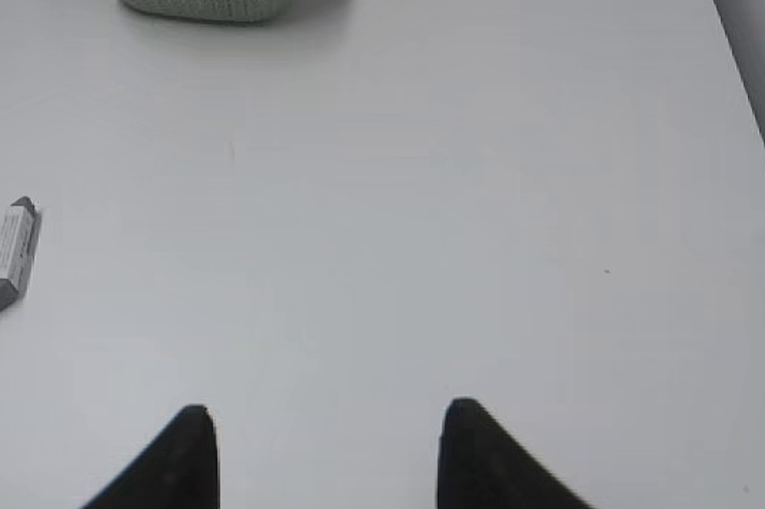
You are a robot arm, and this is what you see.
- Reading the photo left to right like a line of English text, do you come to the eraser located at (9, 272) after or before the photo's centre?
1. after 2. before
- 2. before
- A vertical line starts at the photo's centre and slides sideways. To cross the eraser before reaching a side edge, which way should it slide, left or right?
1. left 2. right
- 1. left
